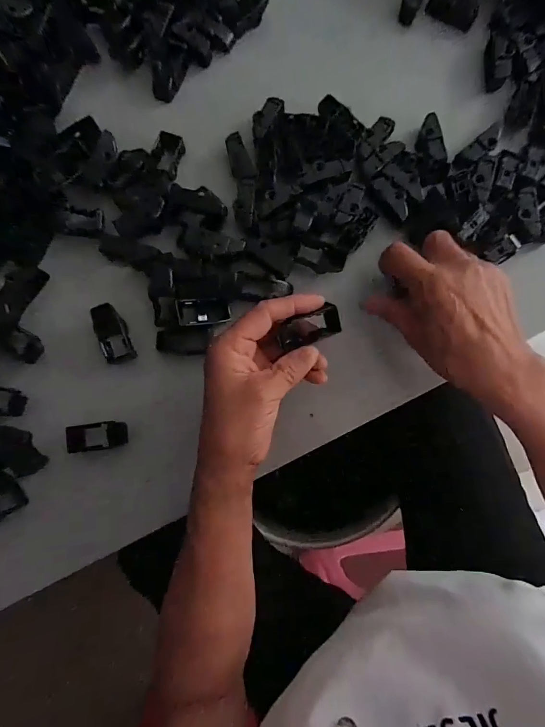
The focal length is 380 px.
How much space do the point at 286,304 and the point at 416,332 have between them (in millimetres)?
98

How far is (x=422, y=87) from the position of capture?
1.182 feet

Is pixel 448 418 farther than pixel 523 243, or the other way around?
pixel 448 418

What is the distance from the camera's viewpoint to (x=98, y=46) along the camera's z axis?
355 mm

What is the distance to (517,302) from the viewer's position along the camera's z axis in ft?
1.06

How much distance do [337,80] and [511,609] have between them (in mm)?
439

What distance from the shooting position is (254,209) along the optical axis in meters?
0.33

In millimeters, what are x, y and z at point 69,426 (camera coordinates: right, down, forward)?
(-167, 52, 314)

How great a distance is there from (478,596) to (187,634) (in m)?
0.20

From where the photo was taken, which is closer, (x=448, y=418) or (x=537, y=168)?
(x=537, y=168)

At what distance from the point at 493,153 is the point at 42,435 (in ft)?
1.51

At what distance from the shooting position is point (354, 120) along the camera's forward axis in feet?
1.12

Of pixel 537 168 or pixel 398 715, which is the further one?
pixel 537 168

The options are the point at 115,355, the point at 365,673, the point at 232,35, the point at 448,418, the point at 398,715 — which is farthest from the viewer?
the point at 448,418

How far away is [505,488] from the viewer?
18.31 inches

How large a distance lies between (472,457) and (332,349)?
0.28 m

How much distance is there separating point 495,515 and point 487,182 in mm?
379

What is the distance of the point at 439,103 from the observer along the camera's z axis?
355 mm

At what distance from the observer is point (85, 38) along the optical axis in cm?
35.4

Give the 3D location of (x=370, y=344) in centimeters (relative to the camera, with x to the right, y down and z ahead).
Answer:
(8.6, -1.7, 33.7)

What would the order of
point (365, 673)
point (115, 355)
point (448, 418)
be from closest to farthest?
1. point (365, 673)
2. point (115, 355)
3. point (448, 418)

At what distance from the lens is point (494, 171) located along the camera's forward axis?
33.3cm

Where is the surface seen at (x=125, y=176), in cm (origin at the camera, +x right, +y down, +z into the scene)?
(-13.0, -16.5, 33.6)
